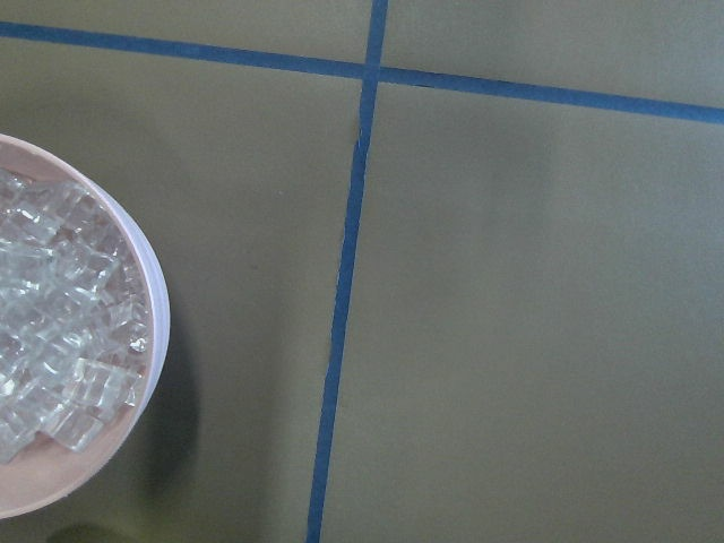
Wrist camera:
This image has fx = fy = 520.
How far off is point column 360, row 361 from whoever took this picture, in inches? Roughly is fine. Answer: Approximately 14 in.
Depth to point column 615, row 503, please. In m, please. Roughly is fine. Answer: About 0.36 m from the camera.
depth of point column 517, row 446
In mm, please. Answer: It's about 361 mm away.
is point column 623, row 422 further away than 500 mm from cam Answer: No.
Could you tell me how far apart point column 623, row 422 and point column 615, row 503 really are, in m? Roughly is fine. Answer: The distance is about 0.06 m.
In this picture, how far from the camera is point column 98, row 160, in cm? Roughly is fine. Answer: Estimated at 36 cm.
